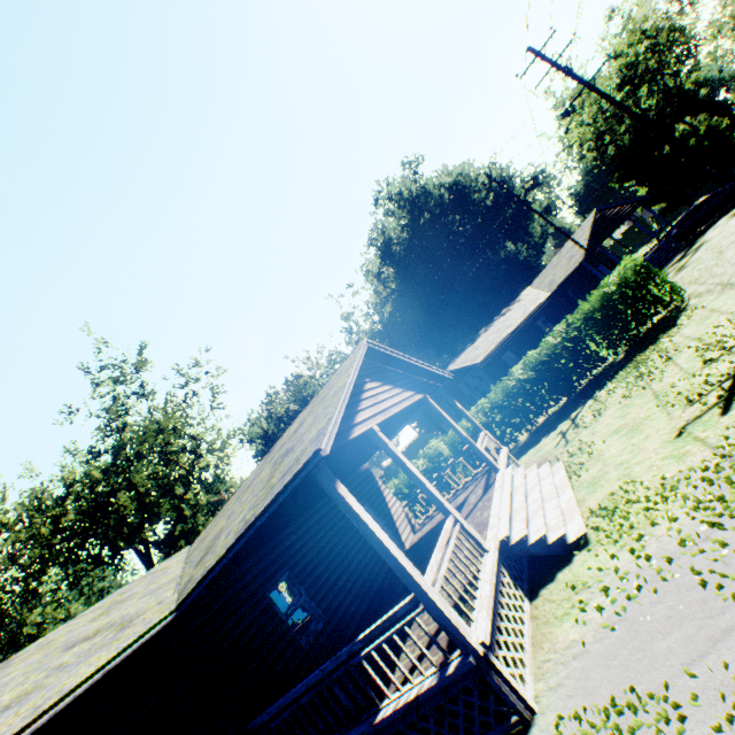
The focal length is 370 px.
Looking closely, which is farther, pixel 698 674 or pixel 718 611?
pixel 718 611

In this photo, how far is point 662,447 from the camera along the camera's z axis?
302 inches

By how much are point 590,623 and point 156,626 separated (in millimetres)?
6837

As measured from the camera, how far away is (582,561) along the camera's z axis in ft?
22.0

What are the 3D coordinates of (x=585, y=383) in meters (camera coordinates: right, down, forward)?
(10.22, 0.73, 17.27)

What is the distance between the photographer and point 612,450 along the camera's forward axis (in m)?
9.36

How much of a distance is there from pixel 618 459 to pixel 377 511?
885 cm

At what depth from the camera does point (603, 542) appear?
6668 mm

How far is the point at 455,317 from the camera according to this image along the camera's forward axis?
44594 millimetres

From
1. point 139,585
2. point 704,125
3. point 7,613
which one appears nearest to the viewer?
point 139,585

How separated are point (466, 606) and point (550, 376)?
13.0 meters

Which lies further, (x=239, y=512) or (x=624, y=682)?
(x=239, y=512)

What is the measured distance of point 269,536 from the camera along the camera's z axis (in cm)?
952

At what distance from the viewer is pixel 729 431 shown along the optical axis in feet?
20.9

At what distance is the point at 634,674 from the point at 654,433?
18.9ft

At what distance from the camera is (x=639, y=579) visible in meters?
5.33

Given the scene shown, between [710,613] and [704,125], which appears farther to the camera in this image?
[704,125]

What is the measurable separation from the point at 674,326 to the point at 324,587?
49.2 ft

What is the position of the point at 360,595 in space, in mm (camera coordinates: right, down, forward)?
(-222, 6790, 10945)

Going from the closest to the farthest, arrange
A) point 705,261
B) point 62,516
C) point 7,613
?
1. point 705,261
2. point 62,516
3. point 7,613

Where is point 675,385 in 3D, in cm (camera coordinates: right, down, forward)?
(782, 45, 932)

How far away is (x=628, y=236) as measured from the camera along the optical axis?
71438 mm

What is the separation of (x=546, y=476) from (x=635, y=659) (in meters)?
6.36
